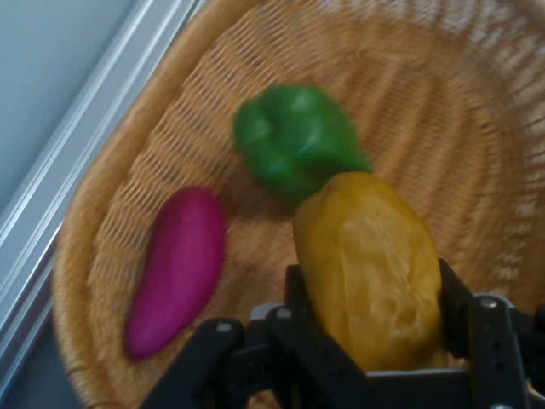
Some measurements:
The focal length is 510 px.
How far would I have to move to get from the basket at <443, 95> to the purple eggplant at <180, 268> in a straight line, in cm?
21.7 cm
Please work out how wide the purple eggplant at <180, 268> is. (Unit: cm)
4.5 cm
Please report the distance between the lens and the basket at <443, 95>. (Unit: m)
0.363 m
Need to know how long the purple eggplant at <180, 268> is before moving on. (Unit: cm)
10.5 cm
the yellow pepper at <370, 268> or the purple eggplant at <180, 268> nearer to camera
the yellow pepper
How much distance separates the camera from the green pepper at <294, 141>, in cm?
29.2 cm
